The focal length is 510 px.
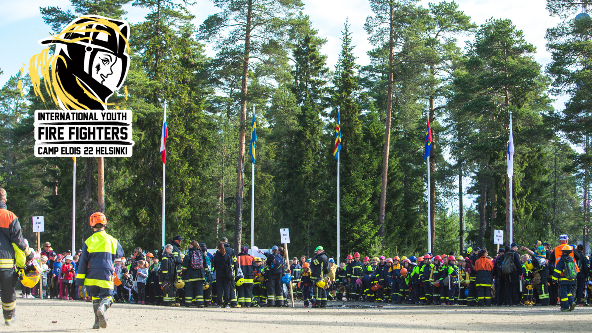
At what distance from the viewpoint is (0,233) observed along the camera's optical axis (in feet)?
27.5

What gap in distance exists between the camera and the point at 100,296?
8562mm

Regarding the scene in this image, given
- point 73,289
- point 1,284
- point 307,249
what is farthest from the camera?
point 307,249

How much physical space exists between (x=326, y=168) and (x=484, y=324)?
88.0ft

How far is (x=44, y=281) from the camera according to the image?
71.9 ft

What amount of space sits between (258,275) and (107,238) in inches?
352

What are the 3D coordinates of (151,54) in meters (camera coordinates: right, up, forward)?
(-9.71, 7.55, 34.47)

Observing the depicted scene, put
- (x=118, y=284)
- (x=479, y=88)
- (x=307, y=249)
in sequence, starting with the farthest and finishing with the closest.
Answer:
(x=307, y=249) → (x=479, y=88) → (x=118, y=284)

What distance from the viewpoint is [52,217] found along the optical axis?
42250mm

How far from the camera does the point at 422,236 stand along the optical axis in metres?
42.0

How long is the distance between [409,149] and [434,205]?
6233 millimetres

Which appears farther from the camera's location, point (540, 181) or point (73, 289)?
point (540, 181)

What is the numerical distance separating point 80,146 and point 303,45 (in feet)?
67.1

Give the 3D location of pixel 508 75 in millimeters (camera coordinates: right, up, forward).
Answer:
(12719, 5426, 30672)

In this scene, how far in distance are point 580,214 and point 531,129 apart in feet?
91.6

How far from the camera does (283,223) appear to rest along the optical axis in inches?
1590

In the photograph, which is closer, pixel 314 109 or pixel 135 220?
pixel 135 220

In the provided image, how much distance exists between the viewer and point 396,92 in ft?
115

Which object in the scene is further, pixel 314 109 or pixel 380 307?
pixel 314 109

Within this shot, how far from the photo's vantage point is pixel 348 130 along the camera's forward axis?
3534 centimetres

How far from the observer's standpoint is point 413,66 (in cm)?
3238

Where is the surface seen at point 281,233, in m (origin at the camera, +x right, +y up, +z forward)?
(-0.47, -2.24, 17.06)

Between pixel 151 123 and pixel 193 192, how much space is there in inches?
316
